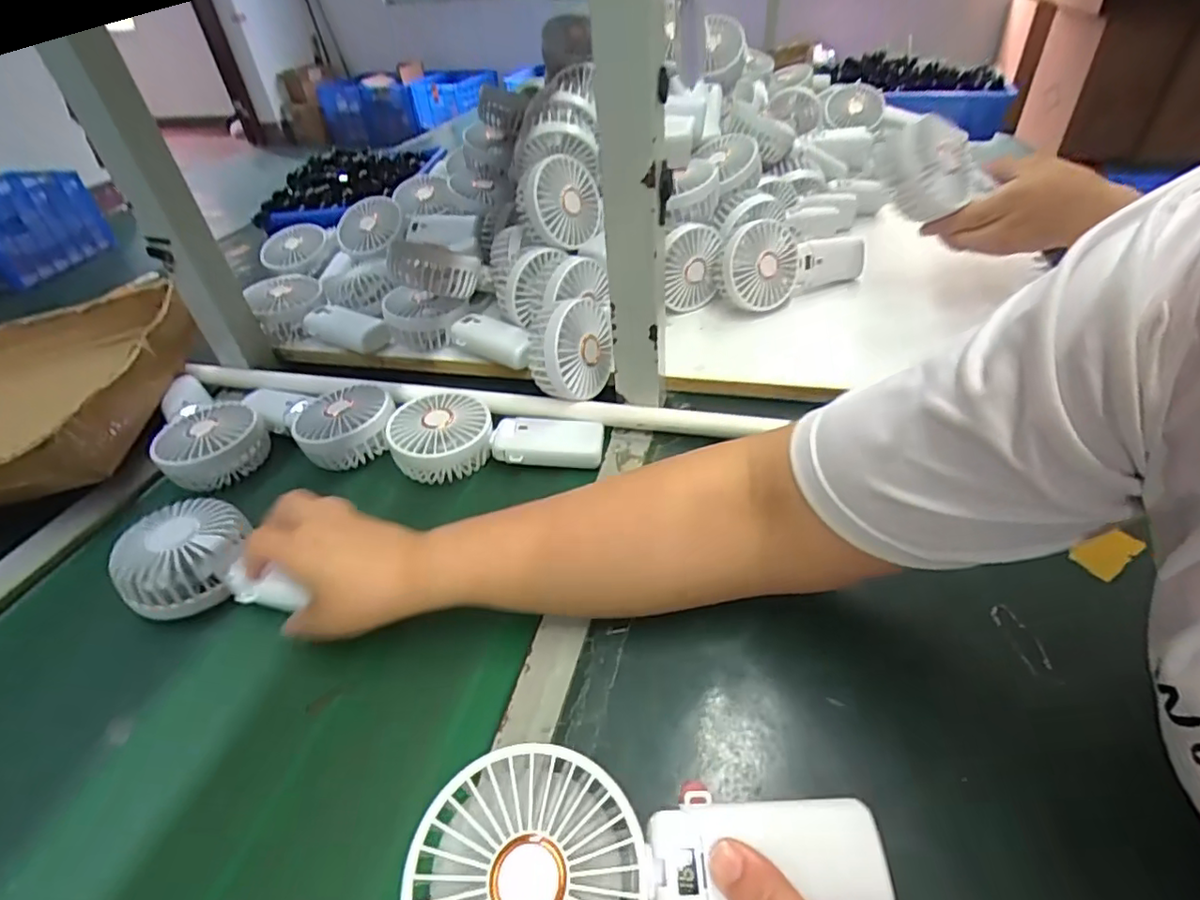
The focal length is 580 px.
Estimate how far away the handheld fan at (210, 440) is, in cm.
56.1
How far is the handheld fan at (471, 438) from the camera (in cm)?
51.0
